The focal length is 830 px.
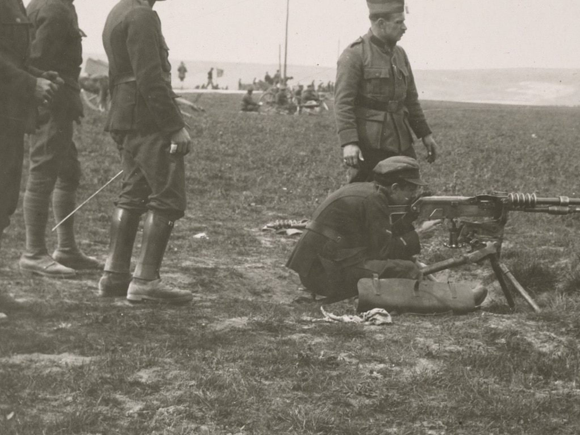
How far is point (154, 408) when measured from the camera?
392 cm

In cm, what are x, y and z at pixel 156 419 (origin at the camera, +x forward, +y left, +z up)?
(379, 60, -90)

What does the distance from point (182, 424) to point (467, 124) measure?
73.5ft

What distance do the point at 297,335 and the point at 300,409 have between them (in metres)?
1.17

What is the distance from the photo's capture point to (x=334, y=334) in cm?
512

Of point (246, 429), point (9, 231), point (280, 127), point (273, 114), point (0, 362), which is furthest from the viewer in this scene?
point (273, 114)

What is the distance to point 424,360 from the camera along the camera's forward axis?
4652mm

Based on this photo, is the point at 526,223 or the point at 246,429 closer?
the point at 246,429

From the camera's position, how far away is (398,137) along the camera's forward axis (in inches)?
261

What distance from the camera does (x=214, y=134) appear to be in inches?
717

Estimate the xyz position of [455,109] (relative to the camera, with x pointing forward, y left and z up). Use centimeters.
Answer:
(4140, -831, 541)

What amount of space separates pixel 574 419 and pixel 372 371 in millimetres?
1061

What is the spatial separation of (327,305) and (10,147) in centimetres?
252

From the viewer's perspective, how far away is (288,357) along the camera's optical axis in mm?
4628

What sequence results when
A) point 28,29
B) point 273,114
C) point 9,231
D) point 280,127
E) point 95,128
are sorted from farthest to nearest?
point 273,114, point 280,127, point 95,128, point 9,231, point 28,29

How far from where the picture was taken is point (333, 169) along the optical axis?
13229 mm

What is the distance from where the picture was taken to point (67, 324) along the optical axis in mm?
5153

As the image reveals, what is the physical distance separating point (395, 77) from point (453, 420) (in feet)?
11.2

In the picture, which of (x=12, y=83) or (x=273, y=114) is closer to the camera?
(x=12, y=83)

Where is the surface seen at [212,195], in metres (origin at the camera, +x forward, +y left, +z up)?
(11.16, 1.04, 0.29)

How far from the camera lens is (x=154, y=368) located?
4.43 metres

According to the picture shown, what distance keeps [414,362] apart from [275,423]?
112cm

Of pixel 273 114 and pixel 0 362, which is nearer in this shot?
pixel 0 362
